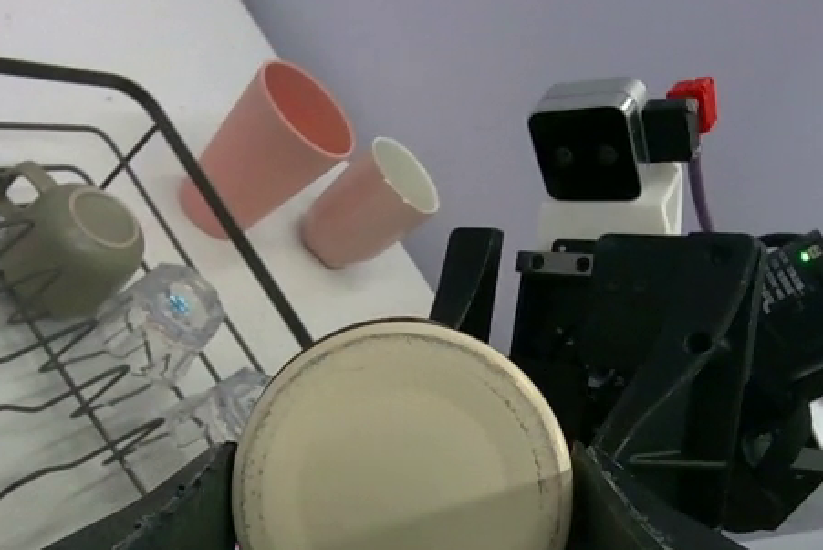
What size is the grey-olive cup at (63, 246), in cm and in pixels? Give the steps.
True size ≈ 7.5 cm
Opposite edges: (56, 319), (71, 183)
Size in pixels = √((71 − 56)² + (319 − 183)²) = 137 px
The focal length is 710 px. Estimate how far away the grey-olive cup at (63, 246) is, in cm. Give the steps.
Depth = focal length × true size ÷ size in pixels = 710 × 7.5 ÷ 137 = 38.9 cm
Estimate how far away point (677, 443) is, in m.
0.23
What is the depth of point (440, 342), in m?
0.13
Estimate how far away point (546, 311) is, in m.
0.28
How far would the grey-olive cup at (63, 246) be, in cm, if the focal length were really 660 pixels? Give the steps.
Depth = focal length × true size ÷ size in pixels = 660 × 7.5 ÷ 137 = 36.1 cm
